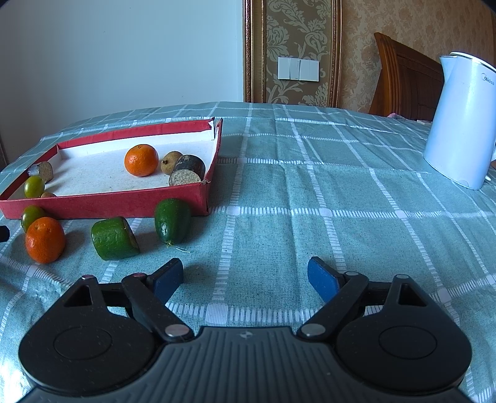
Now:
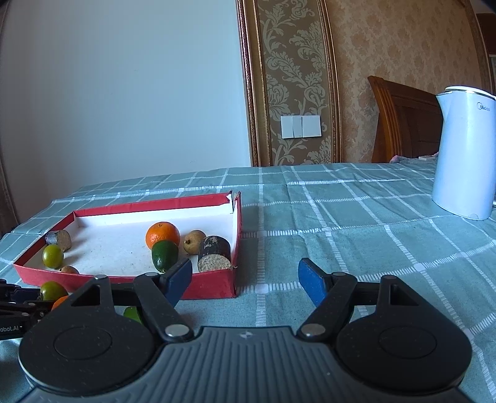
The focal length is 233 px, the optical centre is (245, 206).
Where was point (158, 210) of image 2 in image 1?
[140, 136]
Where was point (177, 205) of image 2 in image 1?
[159, 131]
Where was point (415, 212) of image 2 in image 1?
[404, 163]
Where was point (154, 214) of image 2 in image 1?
[136, 140]
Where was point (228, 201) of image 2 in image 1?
[210, 128]
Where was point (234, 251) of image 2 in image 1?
[208, 170]
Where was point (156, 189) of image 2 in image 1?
[144, 120]
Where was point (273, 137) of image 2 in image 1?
[268, 76]
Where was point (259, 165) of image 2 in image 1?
[251, 102]
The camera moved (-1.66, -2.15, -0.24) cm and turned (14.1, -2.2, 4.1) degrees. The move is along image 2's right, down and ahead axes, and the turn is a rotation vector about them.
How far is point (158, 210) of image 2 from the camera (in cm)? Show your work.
Match in image 1: (140, 136)
Lens distortion: too large to triangulate
Depth ≈ 36.6 cm
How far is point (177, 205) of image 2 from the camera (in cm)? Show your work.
Match in image 1: (159, 131)
Lens distortion: too large to triangulate
Depth ≈ 36.7 cm
